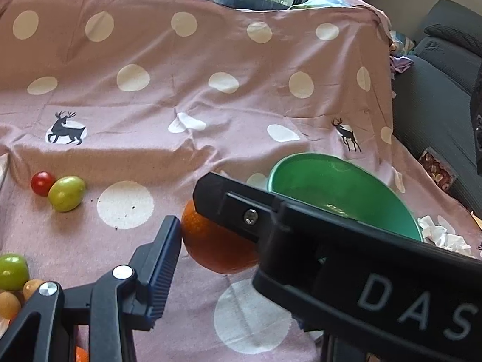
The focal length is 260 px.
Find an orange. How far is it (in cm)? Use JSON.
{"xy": [214, 247], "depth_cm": 10.5}
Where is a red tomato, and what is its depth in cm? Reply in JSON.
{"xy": [42, 181], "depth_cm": 23.7}
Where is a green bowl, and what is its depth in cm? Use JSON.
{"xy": [325, 181], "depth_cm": 34.4}
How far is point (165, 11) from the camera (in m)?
0.527
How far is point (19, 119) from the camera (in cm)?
32.0
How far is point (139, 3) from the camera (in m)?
0.498
